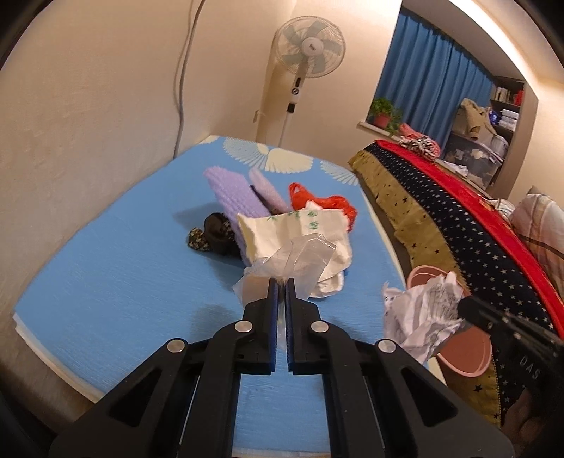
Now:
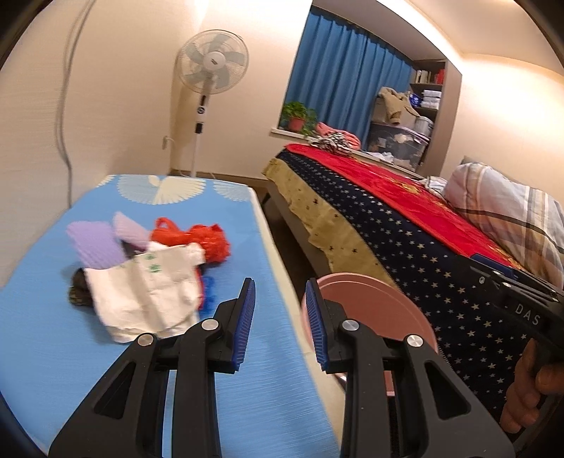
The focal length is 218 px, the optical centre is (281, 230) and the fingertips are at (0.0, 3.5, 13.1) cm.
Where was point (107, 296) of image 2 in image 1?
[257, 244]
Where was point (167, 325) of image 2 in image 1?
[318, 279]
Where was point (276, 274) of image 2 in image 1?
[391, 255]
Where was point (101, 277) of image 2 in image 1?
[251, 225]
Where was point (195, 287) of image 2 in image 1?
[346, 249]
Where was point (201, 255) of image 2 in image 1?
[347, 223]
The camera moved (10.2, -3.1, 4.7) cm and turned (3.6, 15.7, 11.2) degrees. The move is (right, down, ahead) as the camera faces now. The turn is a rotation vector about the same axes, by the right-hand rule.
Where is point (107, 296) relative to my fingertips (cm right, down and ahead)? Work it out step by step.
In image 1: (257, 244)
Lens distortion: too large to triangulate
Depth ≈ 16.4 cm
Right of the camera ≈ -18.2 cm
Down from the camera ≈ 7.0 cm
From the fingertips = (right, down, depth) − fingertips = (-18.2, 7.0, 16.4) − (0.0, 3.5, 13.1) = (-18.2, 3.5, 3.3) cm
Between the fingers? no
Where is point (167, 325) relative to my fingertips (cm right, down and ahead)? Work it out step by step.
In image 1: (318, 279)
Lens distortion: too large to triangulate
Depth ≈ 18.0 cm
Right of the camera ≈ -11.4 cm
Down from the camera ≈ 9.5 cm
From the fingertips = (right, down, depth) − fingertips = (-11.4, 9.5, 18.0) − (0.0, 3.5, 13.1) = (-11.4, 6.0, 4.9) cm
Between the fingers? no
